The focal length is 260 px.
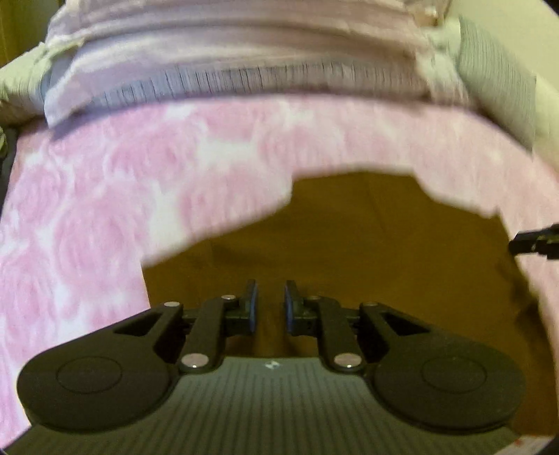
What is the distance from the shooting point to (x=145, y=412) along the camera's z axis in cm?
3.9

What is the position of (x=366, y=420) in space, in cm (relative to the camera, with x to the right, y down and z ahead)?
(1.9, 4.1, 4.0)

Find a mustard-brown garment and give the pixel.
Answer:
[349,238]

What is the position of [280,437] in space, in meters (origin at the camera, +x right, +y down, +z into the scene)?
(0.002, 0.041, 0.037)

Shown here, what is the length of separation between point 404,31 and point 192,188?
0.47m

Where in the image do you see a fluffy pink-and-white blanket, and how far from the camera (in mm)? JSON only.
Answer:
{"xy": [105, 193], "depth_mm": 252}

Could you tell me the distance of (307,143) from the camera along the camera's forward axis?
0.34 metres

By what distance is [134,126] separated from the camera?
33.1 cm

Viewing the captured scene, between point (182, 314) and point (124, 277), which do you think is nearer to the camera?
point (182, 314)

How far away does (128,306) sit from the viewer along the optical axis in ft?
0.59

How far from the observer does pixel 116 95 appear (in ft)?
1.13

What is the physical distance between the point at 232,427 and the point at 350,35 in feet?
1.67

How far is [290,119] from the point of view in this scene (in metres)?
0.38

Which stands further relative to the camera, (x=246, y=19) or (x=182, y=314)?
(x=246, y=19)

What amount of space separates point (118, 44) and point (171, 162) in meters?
0.24

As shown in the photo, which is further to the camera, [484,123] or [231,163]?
[484,123]

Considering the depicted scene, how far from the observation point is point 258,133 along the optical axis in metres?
0.34

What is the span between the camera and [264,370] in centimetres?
5.8

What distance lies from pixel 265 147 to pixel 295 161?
0.142ft
